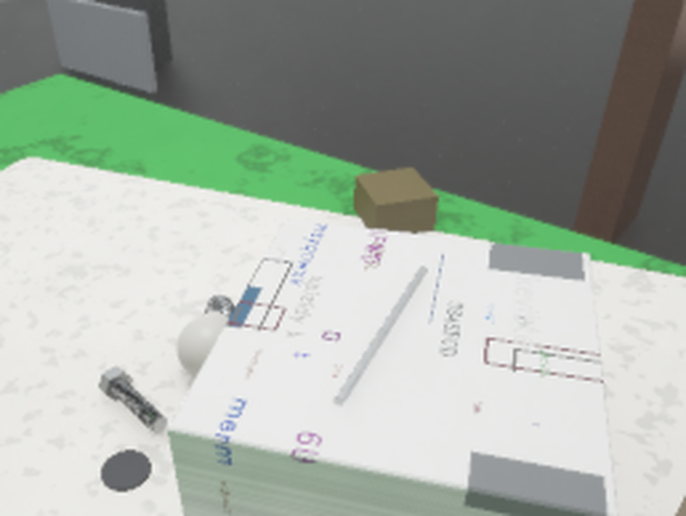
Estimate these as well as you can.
(1) Give me the range from the camera to the coin located at <126, 472>. (Unit: cm)
Solution: Approx. 25.0 cm
(2) How far does the box located at <421, 434> lie from the point of view of this shot in cm?
Solution: Approx. 19.7 cm
(3) Pick the nearer of the bulb located at <203, 333> and the spot at <214, 198>.
Solution: The bulb located at <203, 333>
(4) Answer this for the image: the bolt located at <123, 392> closer to the camera than the spot at <1, 174>?
Solution: Yes
(5) Say the depth of the spot at <38, 238>. (Unit: cm)
Solution: Approx. 39.6 cm
(6) Depth check: is the spot at <336, 248> in front of the spot at <315, 328> from the camera's point of view?
Solution: No
